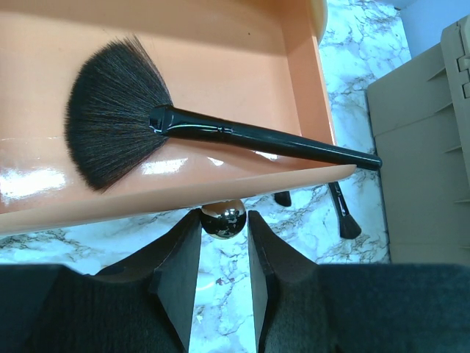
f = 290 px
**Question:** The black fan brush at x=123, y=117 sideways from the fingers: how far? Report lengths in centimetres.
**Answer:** 5.3 to the left

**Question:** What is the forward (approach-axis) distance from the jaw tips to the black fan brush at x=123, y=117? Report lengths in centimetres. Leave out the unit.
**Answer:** 4.0

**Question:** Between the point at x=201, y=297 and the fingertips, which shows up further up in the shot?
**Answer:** the fingertips

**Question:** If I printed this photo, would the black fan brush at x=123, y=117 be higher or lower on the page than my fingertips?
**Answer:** higher

